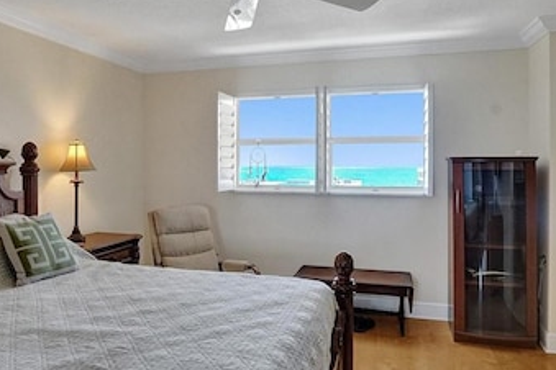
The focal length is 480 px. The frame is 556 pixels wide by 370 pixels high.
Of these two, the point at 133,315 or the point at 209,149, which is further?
the point at 209,149

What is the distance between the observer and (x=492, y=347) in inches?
149

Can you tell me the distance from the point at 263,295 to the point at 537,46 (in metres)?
3.09

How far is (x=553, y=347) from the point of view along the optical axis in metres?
3.68

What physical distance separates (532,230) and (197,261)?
269cm

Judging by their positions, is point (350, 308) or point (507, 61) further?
point (507, 61)

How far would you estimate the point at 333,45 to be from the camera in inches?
165

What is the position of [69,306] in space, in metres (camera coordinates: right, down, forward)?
(-0.91, 0.53, 2.06)

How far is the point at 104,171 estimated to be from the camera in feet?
14.0

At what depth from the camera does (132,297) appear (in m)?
2.23

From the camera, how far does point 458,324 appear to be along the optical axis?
3872mm

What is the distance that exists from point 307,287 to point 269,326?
60cm

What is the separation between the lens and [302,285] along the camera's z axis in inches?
96.1

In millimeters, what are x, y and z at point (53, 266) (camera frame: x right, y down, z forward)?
(-1214, 433, 2526)

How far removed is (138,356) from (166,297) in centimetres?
68

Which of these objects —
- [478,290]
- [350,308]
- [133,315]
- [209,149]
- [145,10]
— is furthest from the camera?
[209,149]

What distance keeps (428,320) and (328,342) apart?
2451 millimetres

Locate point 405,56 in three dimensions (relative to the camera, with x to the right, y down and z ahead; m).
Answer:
(1.13, -1.16, 4.25)

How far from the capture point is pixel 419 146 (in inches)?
171

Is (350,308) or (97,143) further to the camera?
(97,143)

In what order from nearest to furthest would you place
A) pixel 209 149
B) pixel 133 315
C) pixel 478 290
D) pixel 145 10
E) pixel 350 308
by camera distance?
pixel 133 315 < pixel 350 308 < pixel 145 10 < pixel 478 290 < pixel 209 149

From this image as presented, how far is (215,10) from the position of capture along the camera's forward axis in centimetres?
316

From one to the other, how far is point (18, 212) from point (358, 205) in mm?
2800
